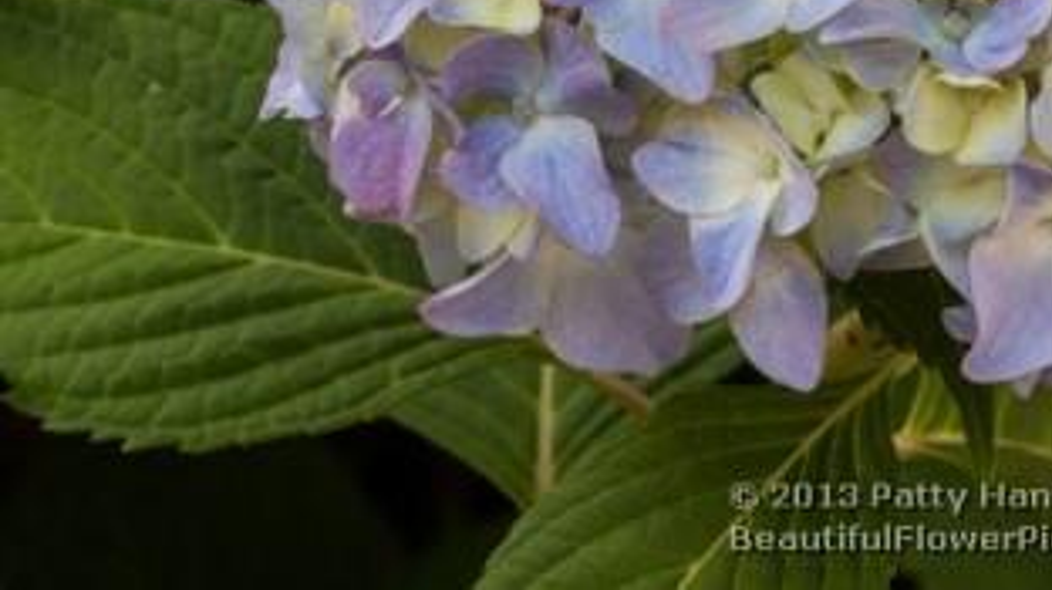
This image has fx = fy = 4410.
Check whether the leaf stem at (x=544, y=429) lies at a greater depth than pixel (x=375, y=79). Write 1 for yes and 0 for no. 1
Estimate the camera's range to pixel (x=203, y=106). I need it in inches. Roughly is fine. 21 in
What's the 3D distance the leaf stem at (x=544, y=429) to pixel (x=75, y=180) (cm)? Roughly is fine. 8 cm
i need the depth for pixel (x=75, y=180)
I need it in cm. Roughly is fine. 51 cm
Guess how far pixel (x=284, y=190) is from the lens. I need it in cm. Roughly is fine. 53 cm
